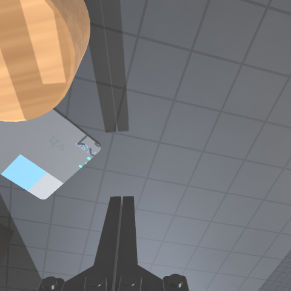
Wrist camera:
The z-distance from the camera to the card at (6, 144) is 6.3 inches.
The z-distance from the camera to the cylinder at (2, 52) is 3.5 inches.
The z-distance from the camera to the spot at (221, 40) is 5.4 inches.
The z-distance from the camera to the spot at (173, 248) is 8.4 inches.
